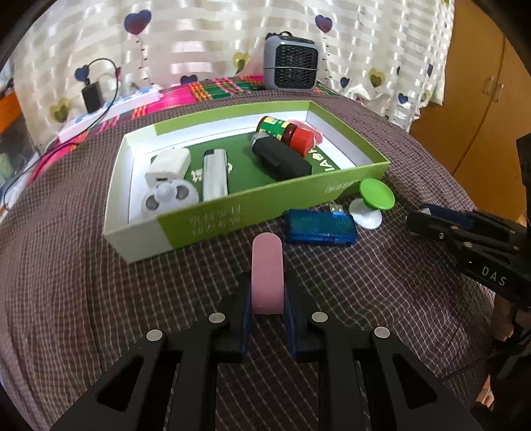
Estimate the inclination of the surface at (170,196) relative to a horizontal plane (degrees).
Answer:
15°
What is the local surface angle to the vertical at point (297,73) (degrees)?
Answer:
5°
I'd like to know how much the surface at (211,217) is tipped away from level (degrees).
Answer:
89°
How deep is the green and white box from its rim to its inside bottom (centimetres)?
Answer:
3.4 centimeters
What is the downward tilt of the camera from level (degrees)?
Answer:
51°
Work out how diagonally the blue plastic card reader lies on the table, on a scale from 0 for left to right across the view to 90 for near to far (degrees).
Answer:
0°
